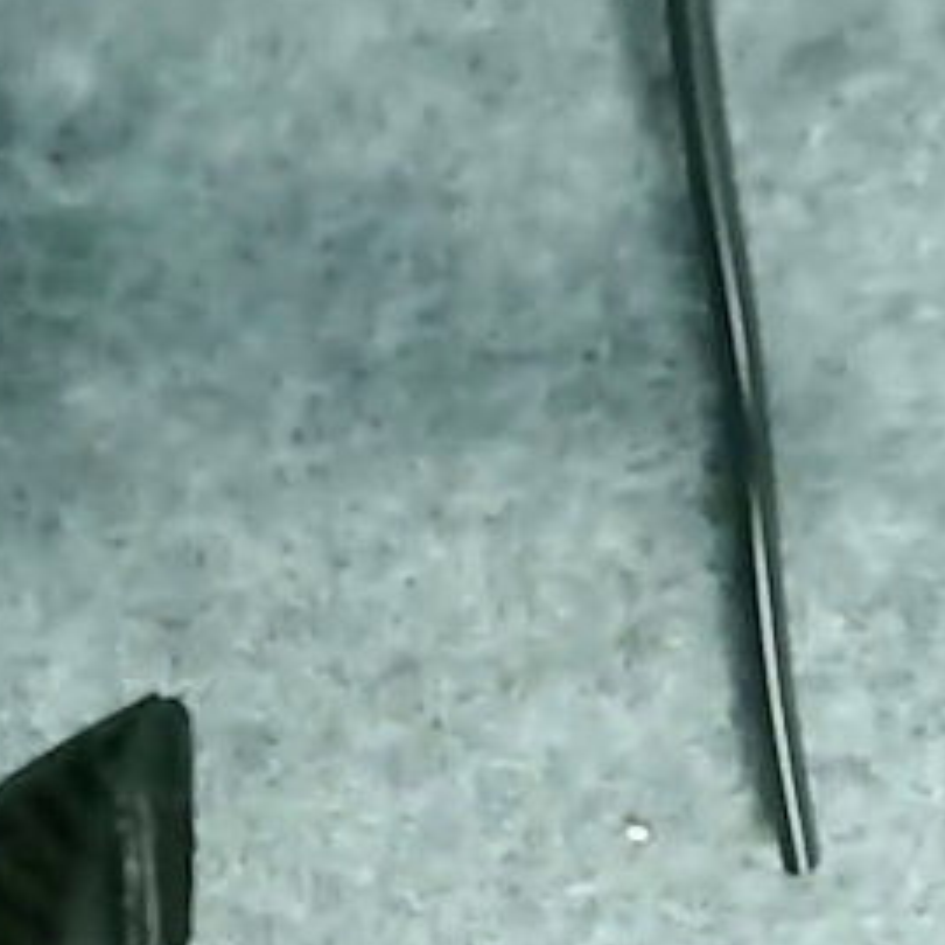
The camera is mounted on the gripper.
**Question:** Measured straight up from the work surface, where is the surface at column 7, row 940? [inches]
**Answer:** around 1.9 in

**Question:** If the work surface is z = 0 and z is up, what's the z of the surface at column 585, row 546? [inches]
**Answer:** around 0.0 in

